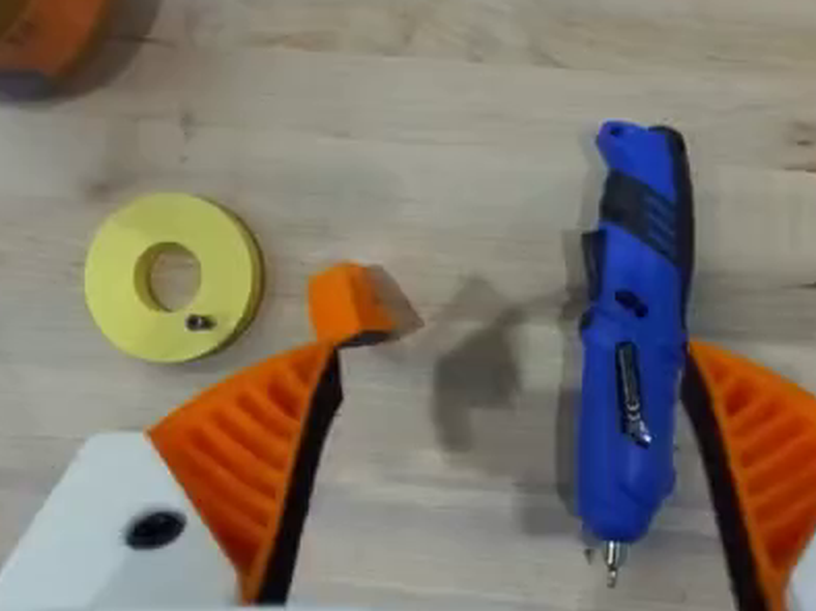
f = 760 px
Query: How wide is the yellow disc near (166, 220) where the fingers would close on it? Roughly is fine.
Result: To grasp the yellow disc near (166, 220), the gripper must open about 9 cm.
